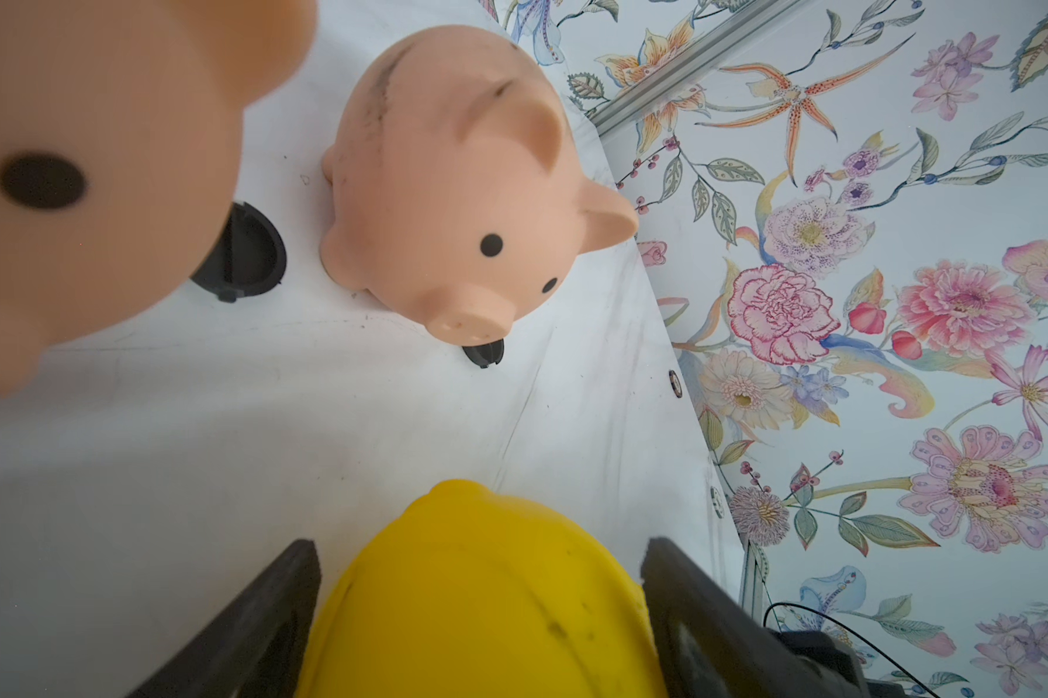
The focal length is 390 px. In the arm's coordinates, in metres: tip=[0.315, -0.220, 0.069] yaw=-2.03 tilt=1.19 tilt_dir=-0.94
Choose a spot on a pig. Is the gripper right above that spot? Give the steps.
Pig: at (87, 100)
Spot straight below the gripper: (334, 566)
Gap right in the picture ≈ -0.091 m
Gap up in the picture ≈ 0.043 m
Picture right, in the arm's axes = (cos(yaw), sin(yaw)) = (cos(-2.03), sin(-2.03)) = (-0.443, -0.896)
Picture up, in the arm's axes = (-sin(yaw), cos(yaw)) = (0.896, -0.443)
Move = gap right · picture right + gap up · picture up = -0.091 · (-0.443, -0.896) + 0.043 · (0.896, -0.443) = (0.079, 0.062) m
Goal = tip + move = (0.315, -0.220) + (0.079, 0.062) = (0.394, -0.158) m
Distance to move = √(0.079² + 0.062²) = 0.100 m
Lined up (within 0.02 m)? 0.100 ≥ 0.02, so no
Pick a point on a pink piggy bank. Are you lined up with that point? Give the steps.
Pink piggy bank: at (469, 205)
Spot straight below the gripper: (334, 566)
Gap right in the picture ≈ -0.017 m (measured in the arm's xy plane; from this camera angle, the point appears right of the landing spot)
Gap up in the picture ≈ 0.092 m
Picture right, in the arm's axes = (cos(yaw), sin(yaw)) = (cos(-2.03), sin(-2.03)) = (-0.443, -0.896)
Picture up, in the arm's axes = (-sin(yaw), cos(yaw)) = (0.896, -0.443)
Move = gap right · picture right + gap up · picture up = -0.017 · (-0.443, -0.896) + 0.092 · (0.896, -0.443) = (0.090, -0.026) m
Goal = tip + move = (0.315, -0.220) + (0.090, -0.026) = (0.405, -0.246) m
Distance to move = √(0.090² + (-0.026)²) = 0.094 m
Lined up (within 0.02 m)? 0.094 ≥ 0.02, so no
